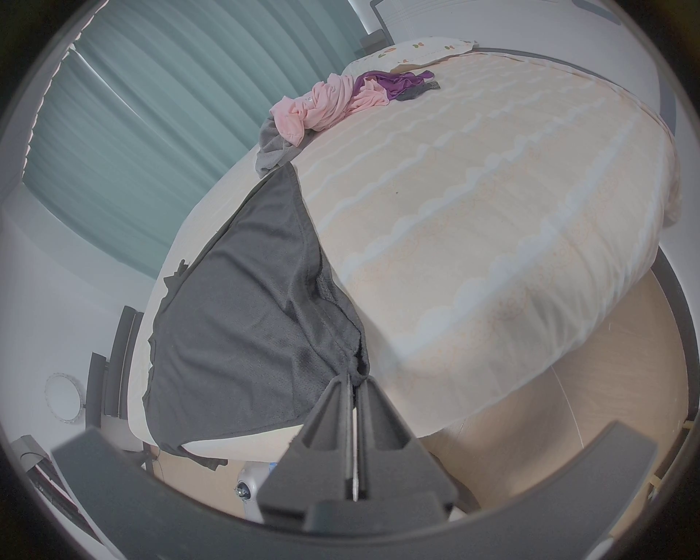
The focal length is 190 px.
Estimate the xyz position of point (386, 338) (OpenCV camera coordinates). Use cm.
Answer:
(2.4, 3.8, 11.9)

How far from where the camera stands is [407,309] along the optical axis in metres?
0.12

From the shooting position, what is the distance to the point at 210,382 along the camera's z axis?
0.555 feet

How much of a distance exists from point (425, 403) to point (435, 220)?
130 millimetres

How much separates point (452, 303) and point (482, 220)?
0.07 meters

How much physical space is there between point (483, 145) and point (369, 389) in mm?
243

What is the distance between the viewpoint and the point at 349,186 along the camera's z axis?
21.4 cm

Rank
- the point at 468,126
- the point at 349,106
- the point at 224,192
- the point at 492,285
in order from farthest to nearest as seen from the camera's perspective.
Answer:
the point at 224,192 > the point at 349,106 > the point at 468,126 > the point at 492,285

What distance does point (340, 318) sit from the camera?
131mm

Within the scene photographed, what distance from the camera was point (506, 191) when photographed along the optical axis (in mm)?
117

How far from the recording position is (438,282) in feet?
0.39

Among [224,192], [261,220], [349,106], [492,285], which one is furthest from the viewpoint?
[224,192]

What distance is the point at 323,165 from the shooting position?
0.28 meters

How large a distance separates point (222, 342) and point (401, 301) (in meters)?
0.20

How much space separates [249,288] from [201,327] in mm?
115

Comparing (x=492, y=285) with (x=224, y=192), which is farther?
(x=224, y=192)

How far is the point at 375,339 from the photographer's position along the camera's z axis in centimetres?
12.2

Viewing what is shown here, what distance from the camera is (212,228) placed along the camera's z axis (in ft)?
1.49

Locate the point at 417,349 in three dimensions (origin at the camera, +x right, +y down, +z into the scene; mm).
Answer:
(41, 42, 107)

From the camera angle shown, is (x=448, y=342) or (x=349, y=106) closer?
(x=448, y=342)

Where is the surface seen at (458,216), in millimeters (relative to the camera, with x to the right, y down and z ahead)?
(84, -50, 131)

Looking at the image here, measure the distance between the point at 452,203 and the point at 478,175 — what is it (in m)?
0.04
